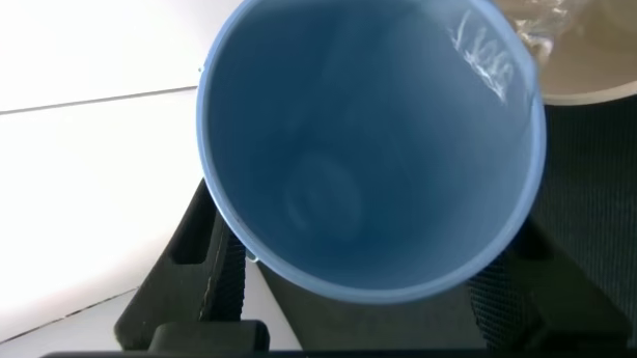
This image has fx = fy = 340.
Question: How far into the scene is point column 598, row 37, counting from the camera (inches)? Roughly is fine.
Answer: 6 inches

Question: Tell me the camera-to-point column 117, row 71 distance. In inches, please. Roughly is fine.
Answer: 15 inches

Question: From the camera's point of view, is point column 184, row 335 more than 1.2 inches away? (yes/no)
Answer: yes

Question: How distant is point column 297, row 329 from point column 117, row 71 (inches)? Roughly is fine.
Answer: 19 inches

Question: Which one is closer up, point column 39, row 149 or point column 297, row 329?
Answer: point column 39, row 149

